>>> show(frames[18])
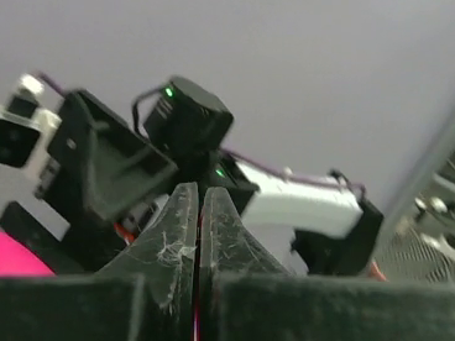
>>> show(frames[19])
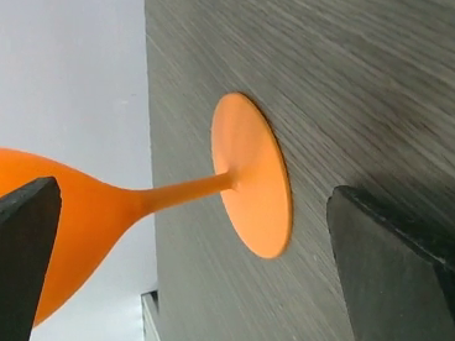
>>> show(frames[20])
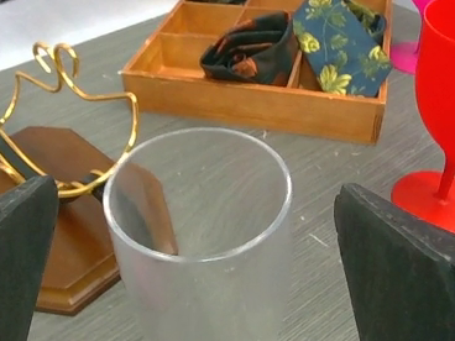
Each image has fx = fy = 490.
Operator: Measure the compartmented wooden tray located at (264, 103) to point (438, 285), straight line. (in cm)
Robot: 38.4 cm
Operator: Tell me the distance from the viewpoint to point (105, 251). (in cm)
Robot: 36.3 cm
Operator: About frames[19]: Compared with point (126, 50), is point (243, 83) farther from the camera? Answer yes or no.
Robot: No
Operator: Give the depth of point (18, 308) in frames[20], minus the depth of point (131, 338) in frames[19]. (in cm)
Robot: -52.4 cm
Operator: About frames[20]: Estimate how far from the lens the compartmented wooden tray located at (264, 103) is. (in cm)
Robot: 46.5 cm
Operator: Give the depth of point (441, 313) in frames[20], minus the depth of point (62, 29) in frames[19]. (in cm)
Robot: -27.0 cm
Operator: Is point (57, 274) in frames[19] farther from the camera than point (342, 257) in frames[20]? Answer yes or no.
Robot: Yes
